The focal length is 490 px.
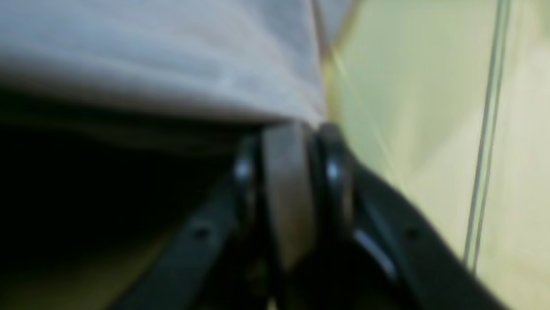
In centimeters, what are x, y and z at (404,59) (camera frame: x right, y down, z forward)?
(8.3, -5.9, 30.8)

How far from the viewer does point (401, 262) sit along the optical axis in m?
0.074

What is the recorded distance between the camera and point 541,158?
29.0 cm

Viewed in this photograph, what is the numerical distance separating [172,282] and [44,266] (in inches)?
6.01

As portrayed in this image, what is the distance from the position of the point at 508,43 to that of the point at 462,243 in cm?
15.5

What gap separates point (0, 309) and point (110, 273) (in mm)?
42

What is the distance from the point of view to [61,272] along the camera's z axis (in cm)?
20.1

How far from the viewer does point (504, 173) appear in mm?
281

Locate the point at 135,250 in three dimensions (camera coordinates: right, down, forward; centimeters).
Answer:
(-5.9, 4.1, 20.8)

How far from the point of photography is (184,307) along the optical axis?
67 millimetres

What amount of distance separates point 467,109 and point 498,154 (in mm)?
34

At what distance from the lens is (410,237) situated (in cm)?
8.1

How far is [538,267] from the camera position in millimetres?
256

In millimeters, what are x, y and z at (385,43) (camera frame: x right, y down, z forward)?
(71, -70, 311)

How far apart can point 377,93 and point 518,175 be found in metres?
0.098

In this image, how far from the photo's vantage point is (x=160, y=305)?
6.8cm

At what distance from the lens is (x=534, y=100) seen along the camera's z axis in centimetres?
31.0
